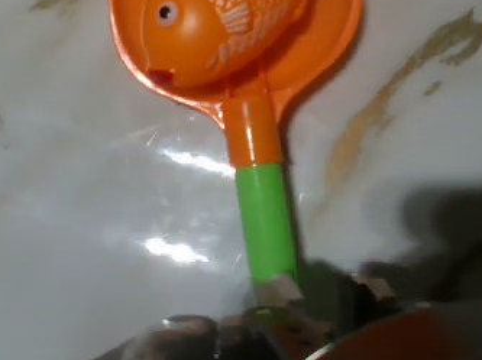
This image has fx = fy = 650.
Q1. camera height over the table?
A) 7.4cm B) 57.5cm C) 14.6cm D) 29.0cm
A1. D

